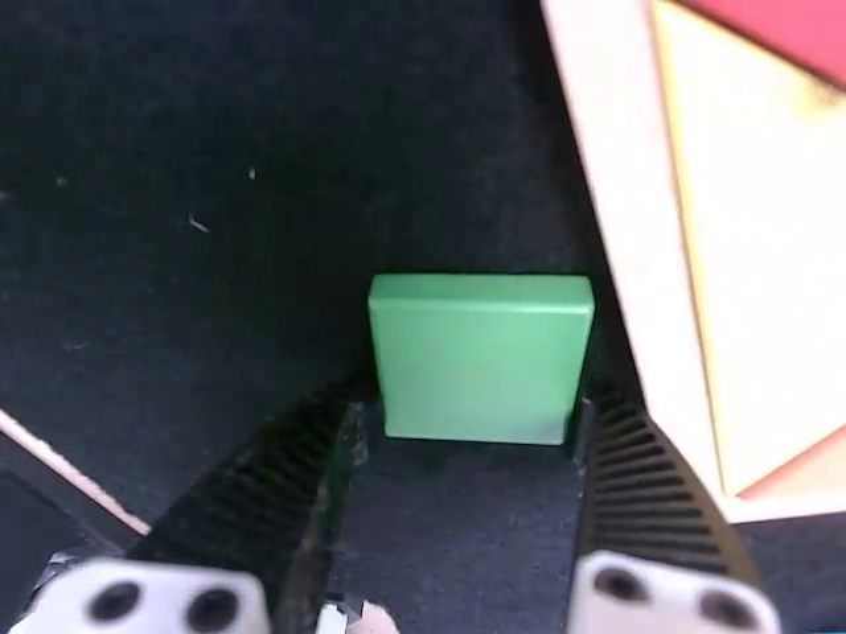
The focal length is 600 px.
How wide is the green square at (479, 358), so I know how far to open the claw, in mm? Roughly 36 mm.
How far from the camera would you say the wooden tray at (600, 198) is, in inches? Maybe 3.2 in.
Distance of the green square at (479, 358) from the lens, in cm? Maybe 10.5 cm.
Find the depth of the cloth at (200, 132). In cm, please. Around 8.8 cm.
